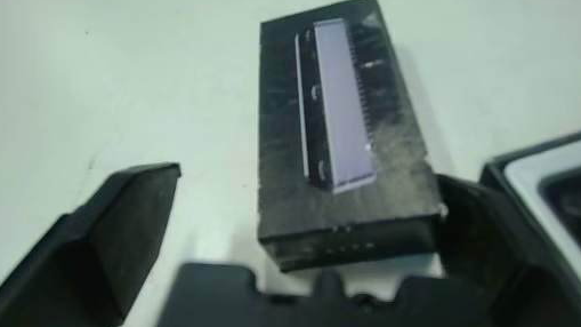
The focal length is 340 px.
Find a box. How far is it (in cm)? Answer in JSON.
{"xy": [348, 193], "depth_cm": 10.8}
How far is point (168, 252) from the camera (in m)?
0.148
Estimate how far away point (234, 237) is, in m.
0.144
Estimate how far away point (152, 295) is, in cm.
14.0
